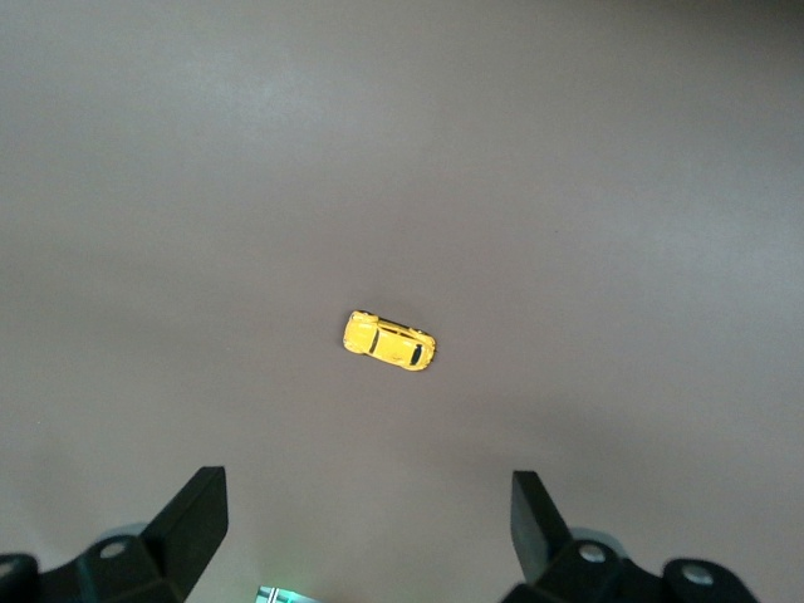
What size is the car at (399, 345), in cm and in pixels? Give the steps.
Physical size ≈ 10.6 cm
Edge pixels: (345, 327), (432, 356)
Size in pixels = √((432 − 345)² + (356 − 327)²) = 92 px
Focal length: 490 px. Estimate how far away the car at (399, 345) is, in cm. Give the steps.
Depth = focal length × physical size / size in pixels = 490 × 10.6 / 92 = 56.5 cm
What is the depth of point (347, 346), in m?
0.565
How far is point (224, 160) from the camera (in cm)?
55.8
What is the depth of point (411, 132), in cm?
54.4
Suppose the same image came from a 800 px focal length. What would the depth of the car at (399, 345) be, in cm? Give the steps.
Depth = focal length × physical size / size in pixels = 800 × 10.6 / 92 = 92.2 cm
